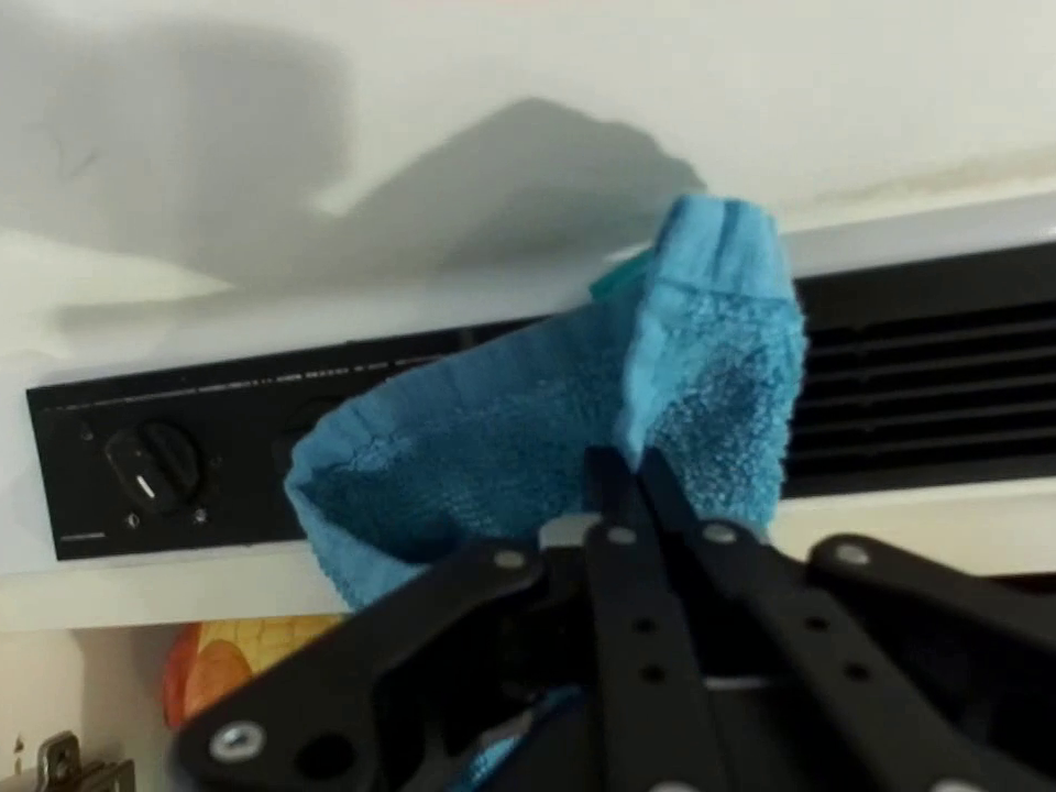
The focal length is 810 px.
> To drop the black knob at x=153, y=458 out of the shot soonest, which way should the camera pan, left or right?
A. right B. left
A
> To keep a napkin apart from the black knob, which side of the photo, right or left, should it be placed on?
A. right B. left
A
